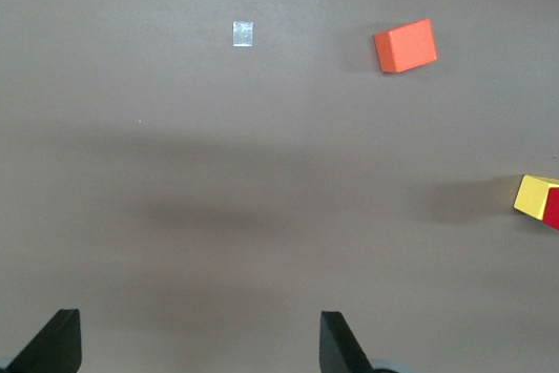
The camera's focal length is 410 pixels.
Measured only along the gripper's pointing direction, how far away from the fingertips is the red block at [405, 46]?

around 0.326 m

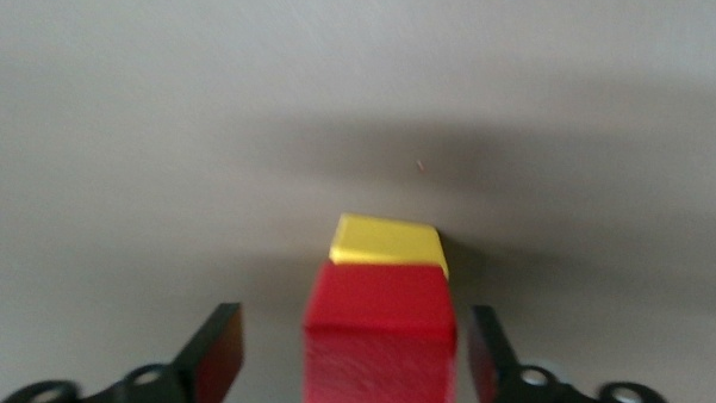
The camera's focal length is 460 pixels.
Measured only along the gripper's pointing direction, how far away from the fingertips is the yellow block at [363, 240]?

around 0.060 m

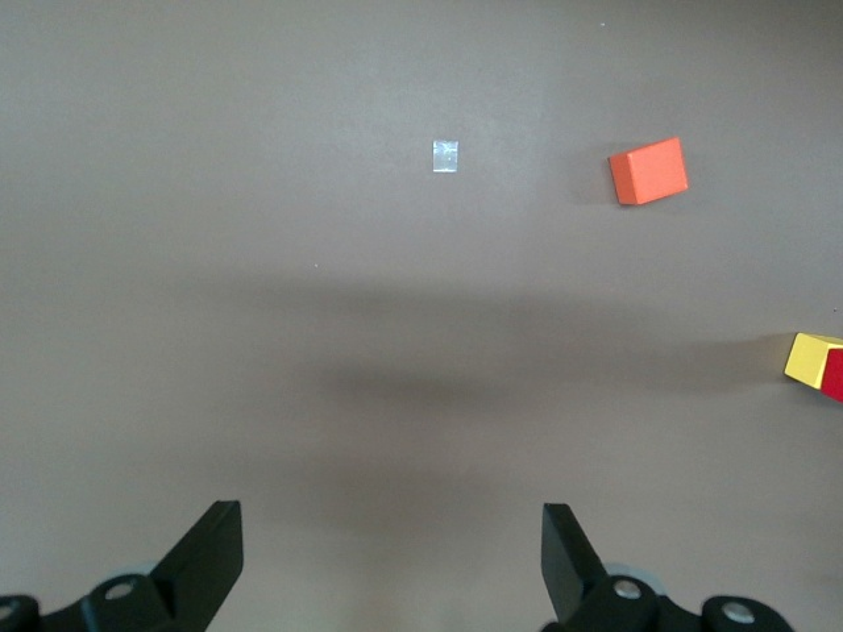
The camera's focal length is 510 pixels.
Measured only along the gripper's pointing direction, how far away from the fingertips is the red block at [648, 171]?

around 0.326 m

